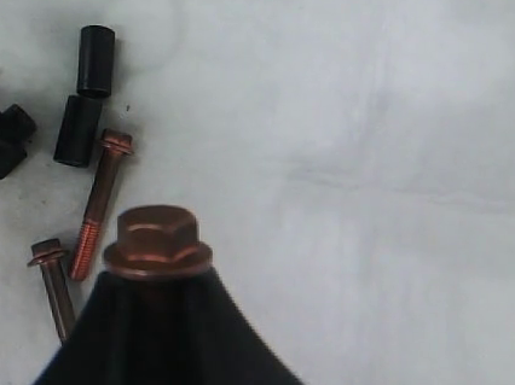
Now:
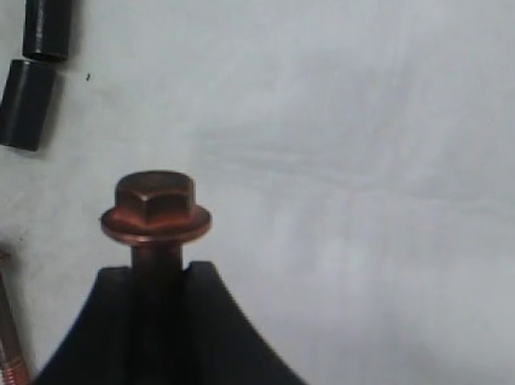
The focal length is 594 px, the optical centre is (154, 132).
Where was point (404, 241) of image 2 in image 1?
[391, 230]
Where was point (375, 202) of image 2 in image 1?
[364, 198]
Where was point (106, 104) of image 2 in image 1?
[143, 128]
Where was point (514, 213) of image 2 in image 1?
[482, 203]
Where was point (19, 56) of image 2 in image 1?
[74, 92]
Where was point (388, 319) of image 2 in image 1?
[381, 295]
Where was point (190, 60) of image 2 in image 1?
[208, 92]
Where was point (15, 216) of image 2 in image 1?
[71, 221]
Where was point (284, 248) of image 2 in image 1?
[291, 239]
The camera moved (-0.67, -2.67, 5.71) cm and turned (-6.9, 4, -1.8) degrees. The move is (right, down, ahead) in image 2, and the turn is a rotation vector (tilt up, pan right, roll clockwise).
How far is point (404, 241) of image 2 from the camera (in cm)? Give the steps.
Match in image 1: (391, 230)
Lens distortion: small
Without the rotation = (391, 230) rotated by (6.9, -4, 1.8) degrees = (339, 163)
Disparity in y = 163 - 241 = -78 px
Pixels from centre = 163 - 132 = 31 px
Depth = (focal length * move down - pixels from centre * move ahead) / disparity = (594 * (-2.67) - 31 * 5.71) / (-78) = (-1585.98 - 177.01) / (-78) = -1762.99 / (-78) = 22.6 cm
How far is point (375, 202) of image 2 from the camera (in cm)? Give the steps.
Match in image 1: (364, 198)
Lens distortion: small
Without the rotation = (364, 198) rotated by (6.9, -4, 1.8) degrees = (316, 131)
Disparity in y = 131 - 202 = -71 px
Pixels from centre = 131 - 132 = -1 px
Depth = (focal length * move down - pixels from centre * move ahead) / disparity = (594 * (-2.67) - (-1) * 5.71) / (-71) = (-1585.98 - (-5.71)) / (-71) = -1580.27 / (-71) = 22.3 cm
